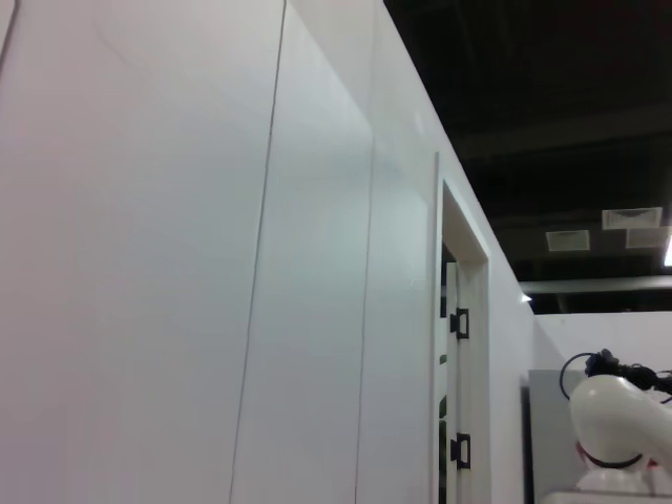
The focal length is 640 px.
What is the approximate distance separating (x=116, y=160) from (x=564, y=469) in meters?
2.722

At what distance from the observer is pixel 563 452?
9.250ft

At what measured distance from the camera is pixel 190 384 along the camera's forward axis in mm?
655

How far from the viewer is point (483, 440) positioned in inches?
86.95

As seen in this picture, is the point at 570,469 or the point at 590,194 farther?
the point at 590,194

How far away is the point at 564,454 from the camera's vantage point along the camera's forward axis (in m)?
2.814

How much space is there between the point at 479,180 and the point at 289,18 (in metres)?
4.444

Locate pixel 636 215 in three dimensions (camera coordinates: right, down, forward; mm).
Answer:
(2502, -317, 5251)

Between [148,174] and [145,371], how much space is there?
186 millimetres

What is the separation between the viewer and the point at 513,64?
4.089 meters

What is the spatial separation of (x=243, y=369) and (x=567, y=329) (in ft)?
9.919

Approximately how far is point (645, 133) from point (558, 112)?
2.066 feet

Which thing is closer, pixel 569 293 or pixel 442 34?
pixel 442 34

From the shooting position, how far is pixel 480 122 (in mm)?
4590

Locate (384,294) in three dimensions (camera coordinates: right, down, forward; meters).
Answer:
(0.111, 0.079, 1.263)

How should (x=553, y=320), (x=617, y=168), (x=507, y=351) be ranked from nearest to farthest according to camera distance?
(x=507, y=351)
(x=553, y=320)
(x=617, y=168)

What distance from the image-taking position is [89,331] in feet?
1.742

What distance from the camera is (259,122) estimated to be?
0.832 metres

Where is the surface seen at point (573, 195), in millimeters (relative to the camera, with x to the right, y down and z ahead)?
(1957, -471, 5151)

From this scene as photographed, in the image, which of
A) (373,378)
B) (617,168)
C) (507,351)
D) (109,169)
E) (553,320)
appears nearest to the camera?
(109,169)

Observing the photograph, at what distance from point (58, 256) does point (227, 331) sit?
254mm

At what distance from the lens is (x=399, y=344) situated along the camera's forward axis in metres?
1.330

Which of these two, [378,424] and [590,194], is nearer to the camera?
[378,424]
